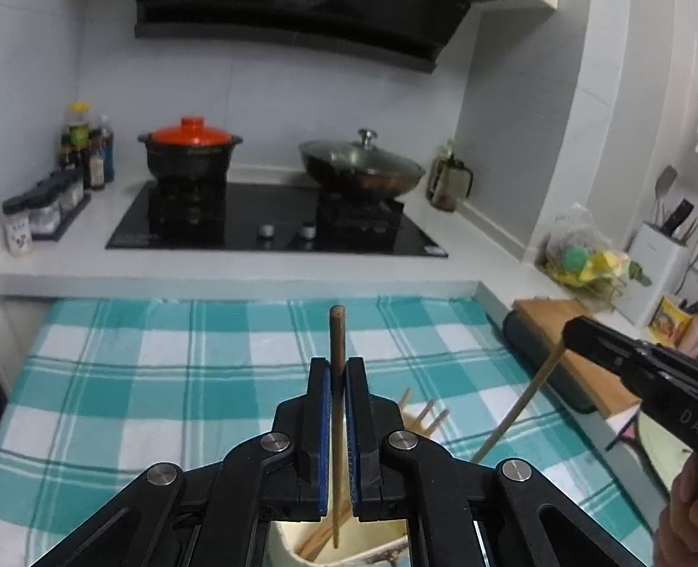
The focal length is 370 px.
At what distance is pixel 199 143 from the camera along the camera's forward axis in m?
0.673

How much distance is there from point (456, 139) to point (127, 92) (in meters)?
1.080

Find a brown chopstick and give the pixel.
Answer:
(335, 417)

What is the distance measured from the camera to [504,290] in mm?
752

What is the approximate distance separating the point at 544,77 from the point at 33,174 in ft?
4.271

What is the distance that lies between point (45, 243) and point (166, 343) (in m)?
0.377

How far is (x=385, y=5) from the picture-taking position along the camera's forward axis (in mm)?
750

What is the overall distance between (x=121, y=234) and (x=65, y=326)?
23.9 cm

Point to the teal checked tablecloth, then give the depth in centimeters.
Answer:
[159,387], 43.3 centimeters

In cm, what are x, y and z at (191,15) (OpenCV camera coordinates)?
(-39.3, -68.2, 68.5)

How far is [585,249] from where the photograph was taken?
2.503 ft

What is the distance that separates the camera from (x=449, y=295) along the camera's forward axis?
76.7 cm

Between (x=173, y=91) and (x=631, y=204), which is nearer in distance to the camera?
(x=631, y=204)

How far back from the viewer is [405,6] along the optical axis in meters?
0.755

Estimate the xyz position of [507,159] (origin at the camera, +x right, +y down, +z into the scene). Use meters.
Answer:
(0.464, -0.358, 0.955)

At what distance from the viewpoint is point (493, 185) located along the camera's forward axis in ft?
3.360

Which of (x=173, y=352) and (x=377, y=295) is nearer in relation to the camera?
(x=173, y=352)

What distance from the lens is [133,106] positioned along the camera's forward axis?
0.835 m

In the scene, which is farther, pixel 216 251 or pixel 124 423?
pixel 216 251
